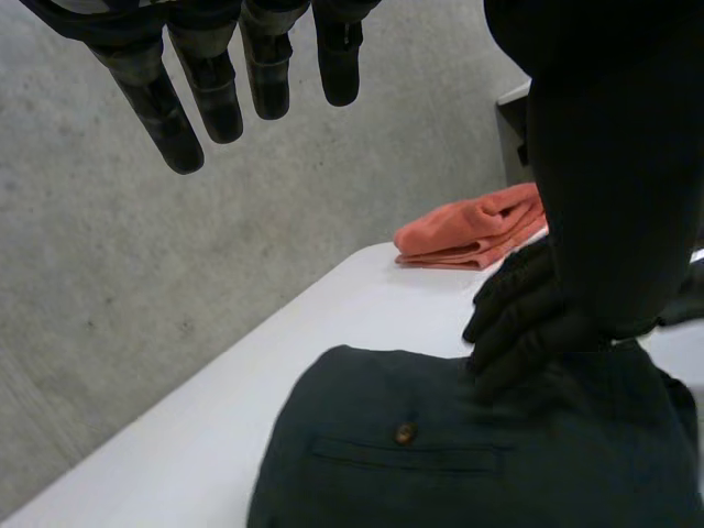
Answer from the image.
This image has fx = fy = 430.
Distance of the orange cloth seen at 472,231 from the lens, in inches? It's about 23.5 in away.
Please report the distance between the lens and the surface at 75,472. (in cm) The depth is 54.5 cm.
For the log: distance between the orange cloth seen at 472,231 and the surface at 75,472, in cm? Around 60.8 cm.
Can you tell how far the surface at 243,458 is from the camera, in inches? Approximately 16.4 in.
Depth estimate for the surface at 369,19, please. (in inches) About 43.5 in.
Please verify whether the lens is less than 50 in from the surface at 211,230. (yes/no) Yes.
